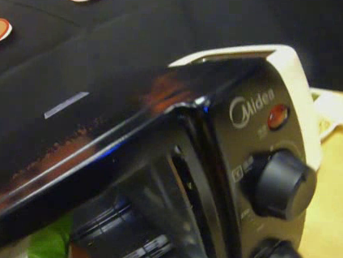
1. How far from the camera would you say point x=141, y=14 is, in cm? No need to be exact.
about 57 centimetres
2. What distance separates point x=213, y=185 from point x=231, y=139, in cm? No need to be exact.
about 2 centimetres
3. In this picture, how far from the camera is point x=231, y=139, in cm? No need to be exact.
about 10 centimetres
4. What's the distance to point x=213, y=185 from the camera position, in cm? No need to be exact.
about 10 centimetres
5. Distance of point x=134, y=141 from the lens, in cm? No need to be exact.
about 8 centimetres
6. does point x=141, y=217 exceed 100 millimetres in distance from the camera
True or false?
true
